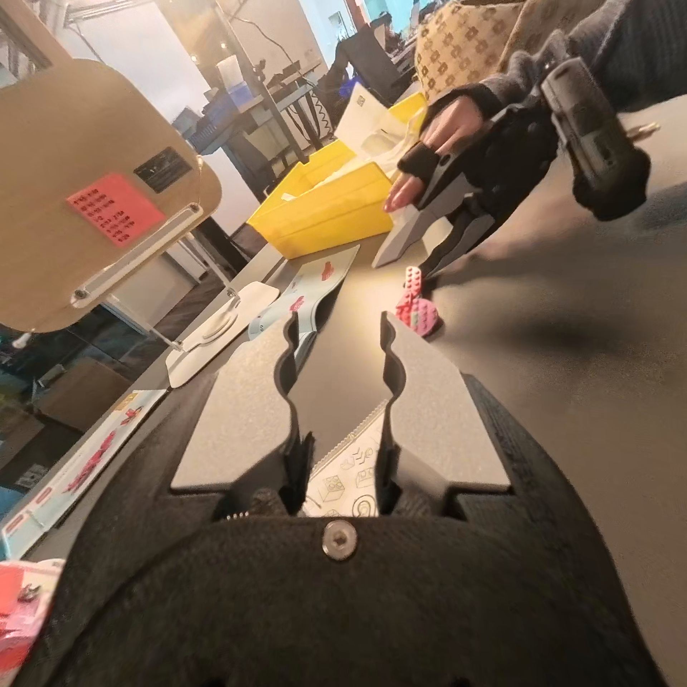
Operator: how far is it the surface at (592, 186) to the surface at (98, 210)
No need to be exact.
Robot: 53 cm
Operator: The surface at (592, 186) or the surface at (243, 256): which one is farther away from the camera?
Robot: the surface at (243, 256)
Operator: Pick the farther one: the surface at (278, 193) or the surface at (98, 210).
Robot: the surface at (278, 193)
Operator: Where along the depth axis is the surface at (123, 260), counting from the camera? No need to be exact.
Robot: 38 cm
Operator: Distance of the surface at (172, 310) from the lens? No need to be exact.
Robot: 378 cm
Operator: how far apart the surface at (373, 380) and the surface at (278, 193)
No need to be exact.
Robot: 49 cm
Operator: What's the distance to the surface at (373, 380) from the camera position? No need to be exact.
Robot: 25 cm
